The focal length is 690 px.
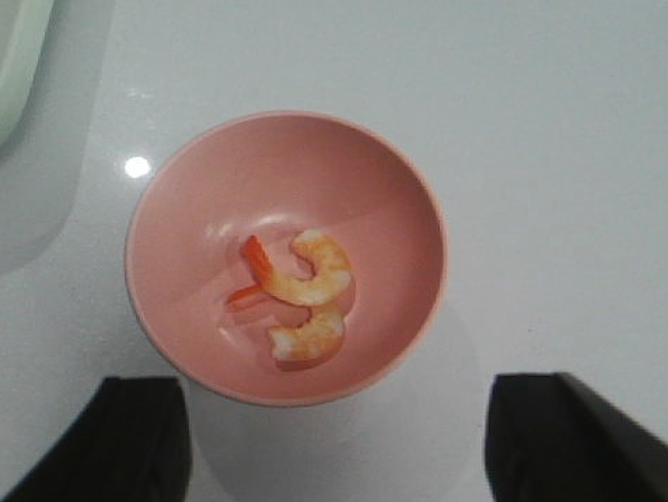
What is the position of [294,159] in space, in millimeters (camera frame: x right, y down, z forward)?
(-19, -44, 329)

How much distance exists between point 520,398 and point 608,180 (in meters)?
0.303

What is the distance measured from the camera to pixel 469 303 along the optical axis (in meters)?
0.344

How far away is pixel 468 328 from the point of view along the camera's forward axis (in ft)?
1.110

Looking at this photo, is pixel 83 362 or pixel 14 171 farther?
pixel 14 171

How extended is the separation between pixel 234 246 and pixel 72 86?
142 millimetres

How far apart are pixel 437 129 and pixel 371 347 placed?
14.3 centimetres

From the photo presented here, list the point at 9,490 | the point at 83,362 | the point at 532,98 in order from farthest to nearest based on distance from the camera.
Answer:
the point at 532,98 → the point at 83,362 → the point at 9,490

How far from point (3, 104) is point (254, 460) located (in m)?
0.201

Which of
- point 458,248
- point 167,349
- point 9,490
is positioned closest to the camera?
point 167,349

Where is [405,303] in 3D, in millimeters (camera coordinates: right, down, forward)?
(31, 23, 301)

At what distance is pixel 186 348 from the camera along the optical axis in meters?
0.285

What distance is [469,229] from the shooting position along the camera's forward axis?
36.0 centimetres

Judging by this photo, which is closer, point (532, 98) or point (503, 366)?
point (503, 366)

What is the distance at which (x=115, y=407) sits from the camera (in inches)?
3.91

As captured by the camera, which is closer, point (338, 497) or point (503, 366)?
point (338, 497)

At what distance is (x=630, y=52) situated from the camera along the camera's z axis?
0.413 metres

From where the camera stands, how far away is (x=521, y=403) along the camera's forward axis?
0.337ft

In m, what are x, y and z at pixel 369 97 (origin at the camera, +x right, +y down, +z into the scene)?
(0.020, -0.088, 0.393)

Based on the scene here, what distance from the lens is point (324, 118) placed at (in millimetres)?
316

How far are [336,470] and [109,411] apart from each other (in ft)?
0.743

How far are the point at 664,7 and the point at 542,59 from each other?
90 millimetres

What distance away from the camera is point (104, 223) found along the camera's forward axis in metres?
0.355
